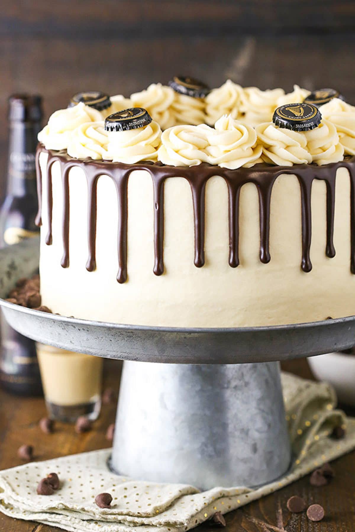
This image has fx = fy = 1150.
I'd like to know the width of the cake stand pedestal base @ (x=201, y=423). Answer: I'd estimate 12.2 centimetres.
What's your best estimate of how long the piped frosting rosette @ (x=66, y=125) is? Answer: It measures roughly 4.2 centimetres.
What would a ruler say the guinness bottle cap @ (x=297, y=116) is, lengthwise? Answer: Around 3.2 centimetres long.
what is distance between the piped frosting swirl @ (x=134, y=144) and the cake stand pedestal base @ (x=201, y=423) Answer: Looks like 20.9 centimetres.
